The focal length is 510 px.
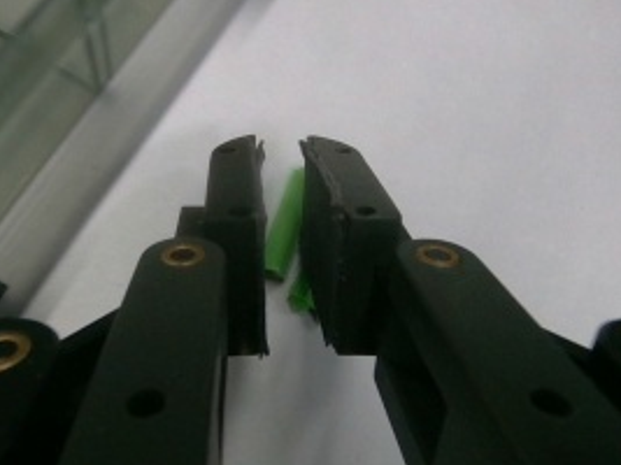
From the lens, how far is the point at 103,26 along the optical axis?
0.290ft

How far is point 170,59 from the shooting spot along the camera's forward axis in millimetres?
115

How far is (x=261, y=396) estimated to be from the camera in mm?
103

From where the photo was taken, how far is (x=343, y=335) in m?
0.09

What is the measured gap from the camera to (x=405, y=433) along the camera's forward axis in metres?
0.08

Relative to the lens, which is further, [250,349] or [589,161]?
[589,161]

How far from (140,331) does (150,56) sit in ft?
0.25

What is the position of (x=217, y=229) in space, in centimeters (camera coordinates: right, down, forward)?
(-1.5, -0.1, 8.0)

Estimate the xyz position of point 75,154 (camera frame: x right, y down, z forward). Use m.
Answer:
(-0.051, -0.017, 0.103)

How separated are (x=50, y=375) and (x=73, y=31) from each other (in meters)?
0.05

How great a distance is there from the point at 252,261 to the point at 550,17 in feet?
0.40

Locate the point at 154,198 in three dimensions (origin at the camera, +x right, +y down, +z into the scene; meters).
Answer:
(-0.034, -0.007, 0.106)

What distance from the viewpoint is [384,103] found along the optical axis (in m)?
0.13

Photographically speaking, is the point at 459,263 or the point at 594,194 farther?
the point at 594,194

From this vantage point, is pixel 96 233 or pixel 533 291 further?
pixel 533 291

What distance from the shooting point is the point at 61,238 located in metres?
0.10

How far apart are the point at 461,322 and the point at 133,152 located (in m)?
0.08

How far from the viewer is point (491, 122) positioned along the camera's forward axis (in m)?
0.14

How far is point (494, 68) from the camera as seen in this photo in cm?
14.1

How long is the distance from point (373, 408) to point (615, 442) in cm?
6.3

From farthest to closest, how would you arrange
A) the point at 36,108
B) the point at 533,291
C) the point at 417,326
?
1. the point at 533,291
2. the point at 36,108
3. the point at 417,326

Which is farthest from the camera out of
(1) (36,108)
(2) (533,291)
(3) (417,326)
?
(2) (533,291)

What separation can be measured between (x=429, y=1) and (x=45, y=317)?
0.12 m
